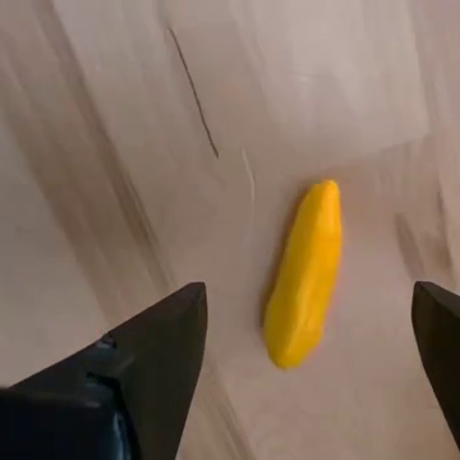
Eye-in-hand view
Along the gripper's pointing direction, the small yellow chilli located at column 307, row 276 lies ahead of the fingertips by 2.4 centimeters.
